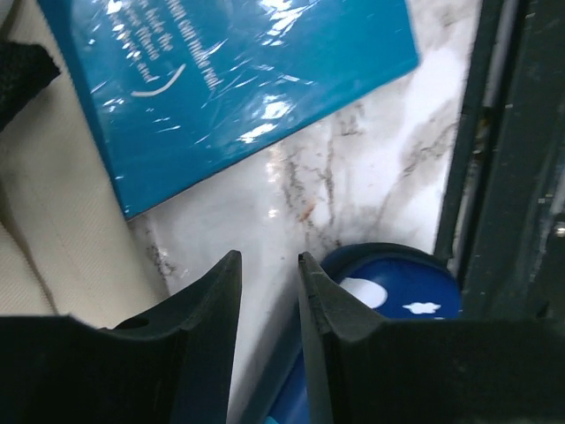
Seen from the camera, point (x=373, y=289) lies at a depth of 16.9 centimeters.
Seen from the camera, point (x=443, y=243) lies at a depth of 23.3 centimeters.
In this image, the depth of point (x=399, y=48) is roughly 14.2 centimeters.
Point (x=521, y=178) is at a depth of 23.0 centimeters.
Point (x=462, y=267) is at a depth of 24.8 centimeters.
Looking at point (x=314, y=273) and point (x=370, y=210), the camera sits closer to point (x=314, y=273).
